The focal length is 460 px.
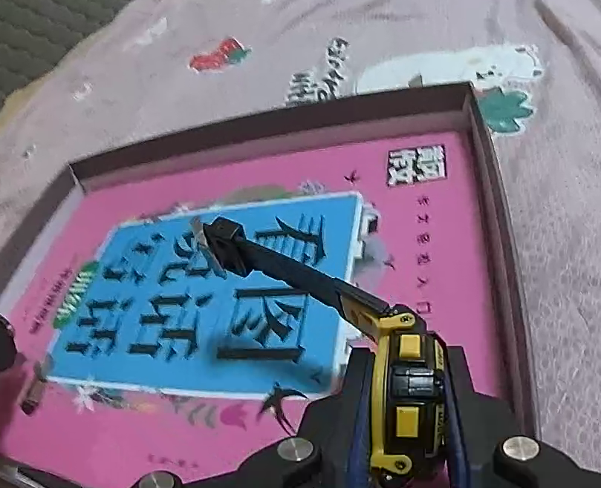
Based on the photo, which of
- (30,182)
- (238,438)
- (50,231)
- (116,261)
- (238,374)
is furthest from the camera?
(30,182)

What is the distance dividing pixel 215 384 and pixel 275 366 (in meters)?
0.03

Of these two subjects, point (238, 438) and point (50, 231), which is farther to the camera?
point (50, 231)

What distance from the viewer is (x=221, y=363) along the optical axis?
0.18m

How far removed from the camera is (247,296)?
0.20 m

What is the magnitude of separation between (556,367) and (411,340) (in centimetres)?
7.1

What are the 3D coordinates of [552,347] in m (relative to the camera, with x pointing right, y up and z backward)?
(0.088, -0.038, -0.142)

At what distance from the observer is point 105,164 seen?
0.32 metres

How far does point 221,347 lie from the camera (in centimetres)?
18.8

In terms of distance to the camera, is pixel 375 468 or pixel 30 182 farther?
pixel 30 182

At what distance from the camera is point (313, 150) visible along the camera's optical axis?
27.5 cm

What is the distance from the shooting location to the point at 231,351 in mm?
185

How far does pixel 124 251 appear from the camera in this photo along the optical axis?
265mm

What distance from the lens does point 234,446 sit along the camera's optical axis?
153 millimetres

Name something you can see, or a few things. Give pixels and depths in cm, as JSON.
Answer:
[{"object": "book", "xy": [428, 208], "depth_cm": 20.8}]

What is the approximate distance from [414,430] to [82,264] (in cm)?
24.9

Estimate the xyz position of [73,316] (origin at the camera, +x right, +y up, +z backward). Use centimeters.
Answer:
(-13.3, -4.0, -24.0)

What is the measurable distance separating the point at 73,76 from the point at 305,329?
0.62 meters
